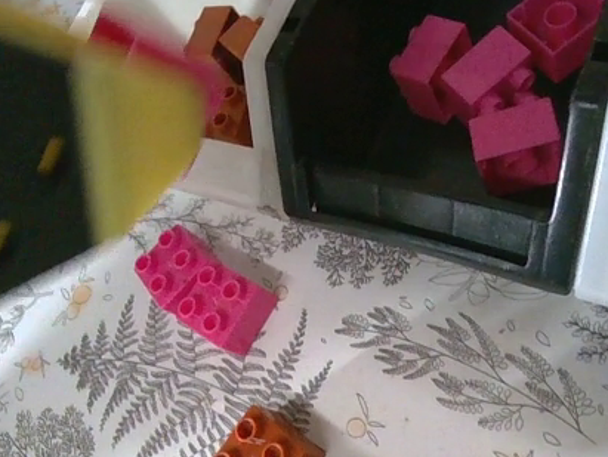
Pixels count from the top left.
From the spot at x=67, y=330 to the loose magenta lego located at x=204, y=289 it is 105 mm.
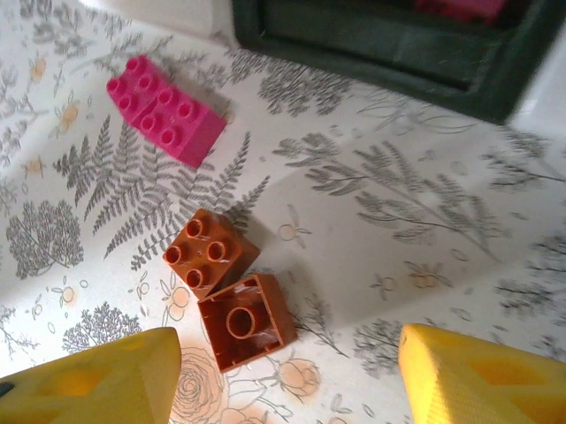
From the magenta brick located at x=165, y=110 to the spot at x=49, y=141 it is 116 mm.
